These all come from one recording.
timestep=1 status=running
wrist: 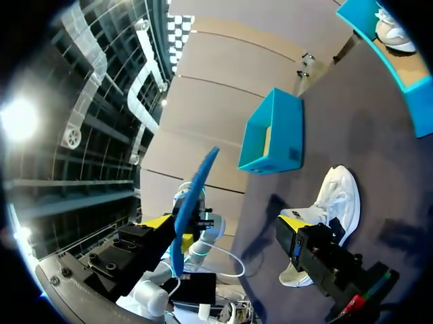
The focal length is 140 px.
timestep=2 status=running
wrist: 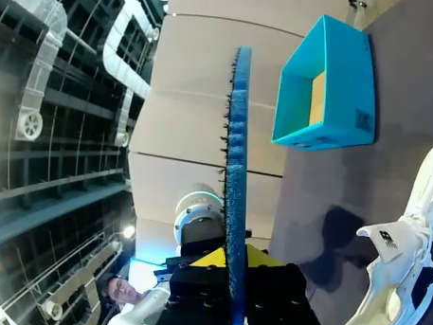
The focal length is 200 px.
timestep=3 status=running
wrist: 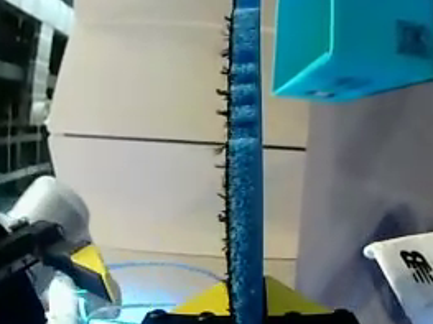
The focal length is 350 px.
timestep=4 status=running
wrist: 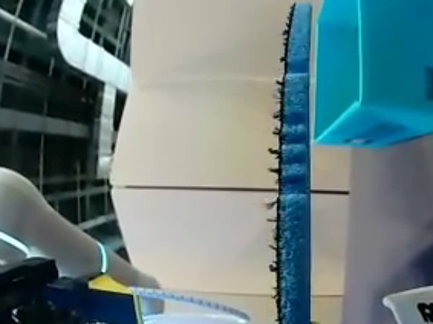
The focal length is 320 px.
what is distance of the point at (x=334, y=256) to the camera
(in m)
1.64 meters
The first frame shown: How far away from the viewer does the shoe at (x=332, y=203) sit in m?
0.21 meters
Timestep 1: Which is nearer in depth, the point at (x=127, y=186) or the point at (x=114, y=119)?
the point at (x=114, y=119)
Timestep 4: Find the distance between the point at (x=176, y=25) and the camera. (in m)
1.83 meters
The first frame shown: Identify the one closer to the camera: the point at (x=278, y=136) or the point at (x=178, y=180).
the point at (x=278, y=136)
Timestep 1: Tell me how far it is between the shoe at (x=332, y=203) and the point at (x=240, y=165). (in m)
0.60 meters
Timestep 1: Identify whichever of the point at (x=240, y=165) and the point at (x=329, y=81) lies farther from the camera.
the point at (x=240, y=165)
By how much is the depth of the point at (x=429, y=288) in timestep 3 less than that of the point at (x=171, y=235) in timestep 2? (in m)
1.87 meters
